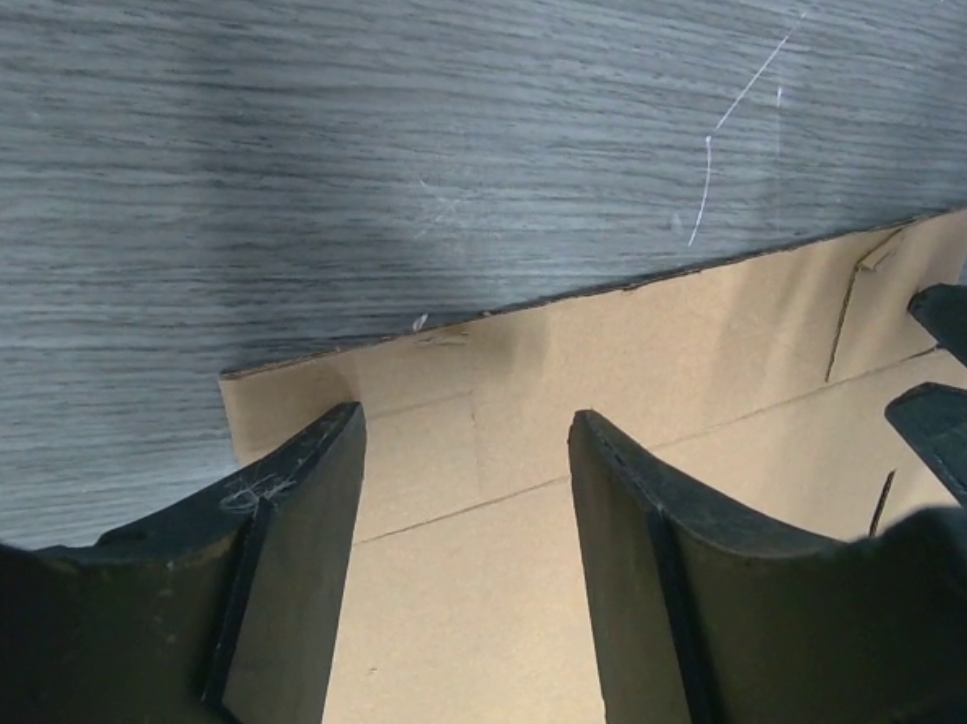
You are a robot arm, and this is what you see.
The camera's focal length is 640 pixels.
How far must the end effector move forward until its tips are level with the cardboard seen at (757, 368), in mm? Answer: About 43mm
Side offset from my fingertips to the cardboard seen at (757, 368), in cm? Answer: Right: 9.6cm
